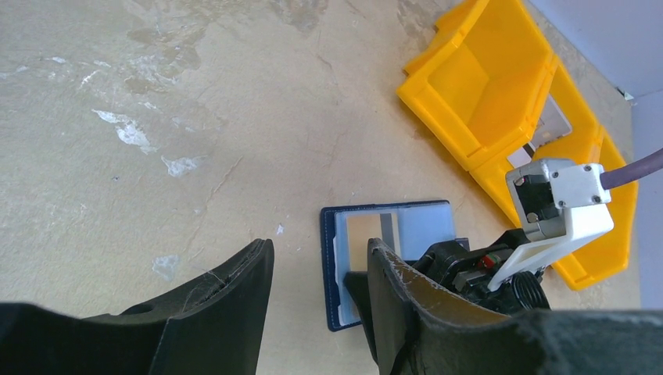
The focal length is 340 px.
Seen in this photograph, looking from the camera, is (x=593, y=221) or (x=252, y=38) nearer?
(x=593, y=221)

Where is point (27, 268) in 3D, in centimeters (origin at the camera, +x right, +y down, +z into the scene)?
(-17.6, 4.4, 18.9)

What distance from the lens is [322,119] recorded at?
305mm

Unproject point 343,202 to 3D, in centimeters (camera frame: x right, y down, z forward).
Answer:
(0.6, 1.1, 30.4)

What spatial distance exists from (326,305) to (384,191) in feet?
0.396

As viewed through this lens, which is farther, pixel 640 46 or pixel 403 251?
pixel 640 46

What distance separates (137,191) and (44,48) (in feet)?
0.337

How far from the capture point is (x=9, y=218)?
0.617 feet

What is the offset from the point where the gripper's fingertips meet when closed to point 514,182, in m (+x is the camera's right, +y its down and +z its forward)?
(0.103, -0.029, 0.031)

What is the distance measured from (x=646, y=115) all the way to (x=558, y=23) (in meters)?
0.326

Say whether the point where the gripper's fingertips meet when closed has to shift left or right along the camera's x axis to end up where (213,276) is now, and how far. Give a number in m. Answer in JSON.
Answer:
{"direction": "left", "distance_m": 0.028}

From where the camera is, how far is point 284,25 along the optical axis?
0.299 m

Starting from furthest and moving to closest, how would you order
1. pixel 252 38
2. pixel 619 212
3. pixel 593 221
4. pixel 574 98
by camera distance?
pixel 619 212
pixel 574 98
pixel 252 38
pixel 593 221

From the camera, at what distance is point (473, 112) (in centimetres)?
41.3

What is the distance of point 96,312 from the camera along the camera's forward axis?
20.2 cm

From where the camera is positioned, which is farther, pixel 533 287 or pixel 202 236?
pixel 202 236

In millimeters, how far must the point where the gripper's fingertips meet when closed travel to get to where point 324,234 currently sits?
137

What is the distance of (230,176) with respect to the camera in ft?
0.837

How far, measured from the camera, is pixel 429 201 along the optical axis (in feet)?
1.157

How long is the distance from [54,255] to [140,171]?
0.068m

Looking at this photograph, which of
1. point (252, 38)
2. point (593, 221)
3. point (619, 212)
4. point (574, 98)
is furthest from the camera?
point (619, 212)

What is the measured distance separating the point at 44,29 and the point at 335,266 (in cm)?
25.7

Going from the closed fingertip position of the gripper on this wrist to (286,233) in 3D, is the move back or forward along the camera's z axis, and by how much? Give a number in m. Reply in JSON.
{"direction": "forward", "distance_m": 0.124}

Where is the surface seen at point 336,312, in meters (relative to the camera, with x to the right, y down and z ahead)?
(0.000, 0.102, 0.281)

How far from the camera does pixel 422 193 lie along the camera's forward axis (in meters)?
0.356

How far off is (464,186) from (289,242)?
0.228 metres

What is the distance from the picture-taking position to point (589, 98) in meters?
0.617
